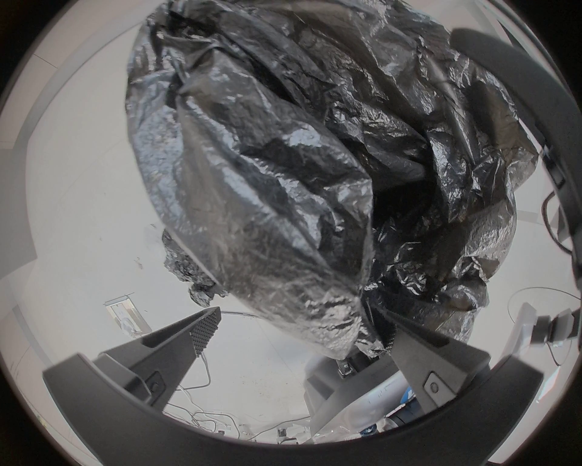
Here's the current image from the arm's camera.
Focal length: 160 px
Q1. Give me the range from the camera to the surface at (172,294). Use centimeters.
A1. roughly 27.9 cm

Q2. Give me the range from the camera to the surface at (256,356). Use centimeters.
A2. roughly 36.8 cm

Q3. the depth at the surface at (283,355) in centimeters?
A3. roughly 39.0 cm

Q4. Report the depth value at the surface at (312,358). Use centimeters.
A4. roughly 42.3 cm

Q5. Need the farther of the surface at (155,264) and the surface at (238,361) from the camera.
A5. the surface at (238,361)

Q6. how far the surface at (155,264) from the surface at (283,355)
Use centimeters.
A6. roughly 41.6 cm

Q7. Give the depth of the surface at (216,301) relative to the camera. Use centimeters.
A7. roughly 30.9 cm

